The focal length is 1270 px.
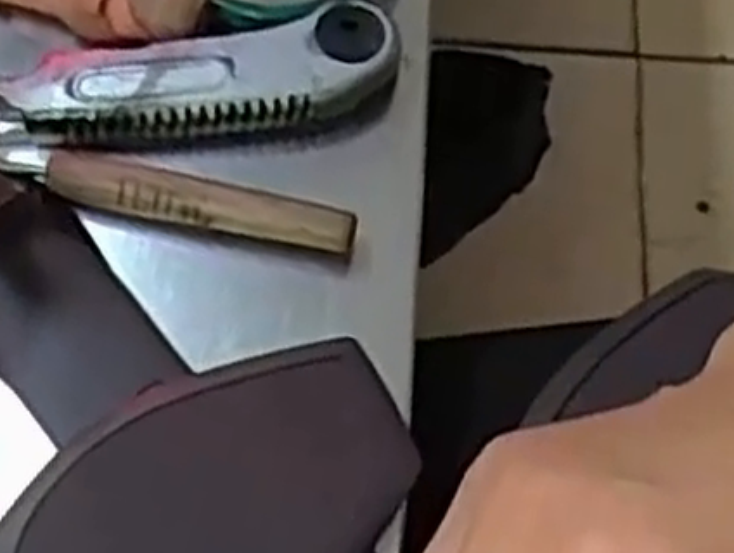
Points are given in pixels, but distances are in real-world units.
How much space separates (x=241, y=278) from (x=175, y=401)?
52 mm

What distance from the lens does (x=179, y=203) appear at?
1.342ft

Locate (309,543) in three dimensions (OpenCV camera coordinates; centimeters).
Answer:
(-1.6, 7.6, 37.0)

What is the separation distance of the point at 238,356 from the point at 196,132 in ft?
0.27

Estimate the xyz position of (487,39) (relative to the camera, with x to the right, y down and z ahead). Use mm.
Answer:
(138, -272, 1436)

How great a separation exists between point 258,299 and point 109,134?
0.249 feet

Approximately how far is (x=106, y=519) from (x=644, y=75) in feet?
3.89

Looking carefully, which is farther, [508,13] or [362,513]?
[508,13]

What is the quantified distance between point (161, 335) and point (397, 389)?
0.248 ft

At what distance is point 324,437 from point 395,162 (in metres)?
0.11

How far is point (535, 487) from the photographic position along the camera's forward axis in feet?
0.70

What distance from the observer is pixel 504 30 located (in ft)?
4.70

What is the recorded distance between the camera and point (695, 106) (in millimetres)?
1425

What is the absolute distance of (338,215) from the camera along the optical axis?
1.336ft

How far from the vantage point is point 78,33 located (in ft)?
1.48

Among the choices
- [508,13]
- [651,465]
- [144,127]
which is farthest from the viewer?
[508,13]

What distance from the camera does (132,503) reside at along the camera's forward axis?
37.1cm

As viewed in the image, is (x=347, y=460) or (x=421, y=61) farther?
(x=421, y=61)

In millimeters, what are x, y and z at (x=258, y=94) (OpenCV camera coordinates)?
(-36, -61, 422)

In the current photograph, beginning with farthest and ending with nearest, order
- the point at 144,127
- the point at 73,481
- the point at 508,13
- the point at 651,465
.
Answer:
1. the point at 508,13
2. the point at 144,127
3. the point at 73,481
4. the point at 651,465

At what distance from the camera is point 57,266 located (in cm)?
40.6

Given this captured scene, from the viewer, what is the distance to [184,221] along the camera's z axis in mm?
412
